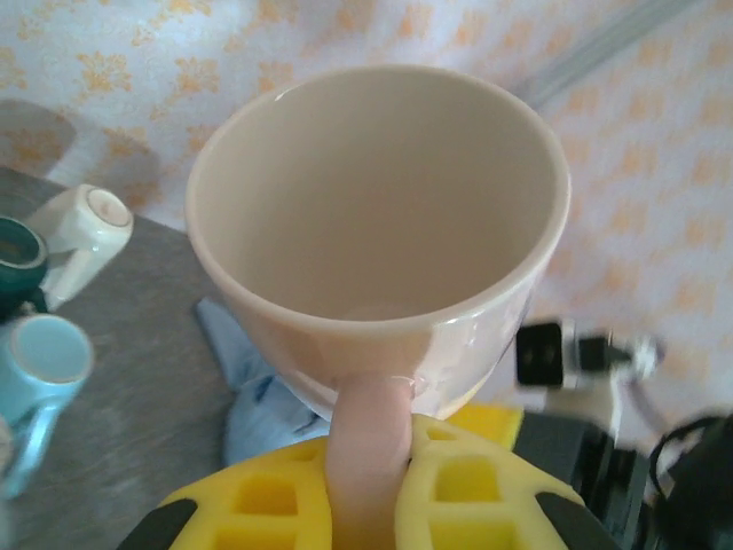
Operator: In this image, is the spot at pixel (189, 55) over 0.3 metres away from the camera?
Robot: Yep.
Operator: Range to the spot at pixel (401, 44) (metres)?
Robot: About 0.602 metres.
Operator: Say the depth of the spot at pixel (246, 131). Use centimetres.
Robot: About 11.2 centimetres.
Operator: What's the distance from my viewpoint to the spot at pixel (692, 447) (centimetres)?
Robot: About 24.8 centimetres.
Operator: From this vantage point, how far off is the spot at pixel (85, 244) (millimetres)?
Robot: About 415 millimetres.
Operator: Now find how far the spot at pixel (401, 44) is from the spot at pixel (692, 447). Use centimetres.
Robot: About 55.4 centimetres.
